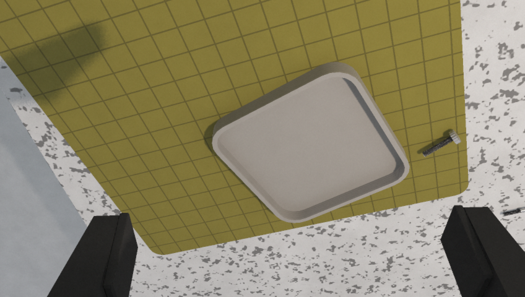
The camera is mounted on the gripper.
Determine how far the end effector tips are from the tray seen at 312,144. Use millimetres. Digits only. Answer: 296
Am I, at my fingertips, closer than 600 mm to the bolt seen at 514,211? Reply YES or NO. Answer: YES
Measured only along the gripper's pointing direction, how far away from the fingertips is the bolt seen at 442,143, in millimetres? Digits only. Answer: 225
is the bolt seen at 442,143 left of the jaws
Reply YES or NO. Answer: NO
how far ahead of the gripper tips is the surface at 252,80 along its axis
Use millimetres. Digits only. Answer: 236
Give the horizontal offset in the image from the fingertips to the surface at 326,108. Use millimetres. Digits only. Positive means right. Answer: 51
